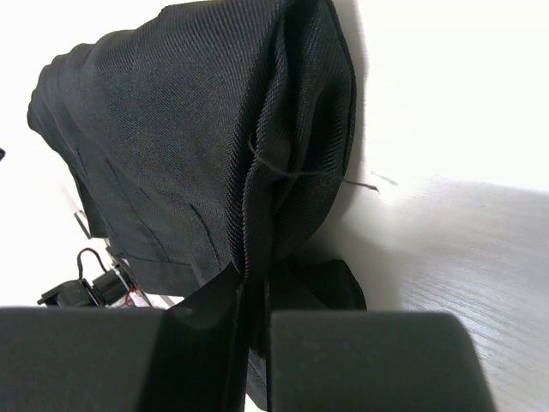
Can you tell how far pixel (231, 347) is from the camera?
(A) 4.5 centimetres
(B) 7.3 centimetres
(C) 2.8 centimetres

B

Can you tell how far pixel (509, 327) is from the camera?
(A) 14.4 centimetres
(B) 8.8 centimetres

B

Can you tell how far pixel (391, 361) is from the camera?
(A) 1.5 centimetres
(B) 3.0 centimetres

B

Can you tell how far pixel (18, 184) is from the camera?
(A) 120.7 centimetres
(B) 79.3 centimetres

B

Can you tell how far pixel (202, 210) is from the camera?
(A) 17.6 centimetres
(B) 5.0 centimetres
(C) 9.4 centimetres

A

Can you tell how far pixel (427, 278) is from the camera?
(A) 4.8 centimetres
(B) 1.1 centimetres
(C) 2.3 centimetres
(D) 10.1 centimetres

D

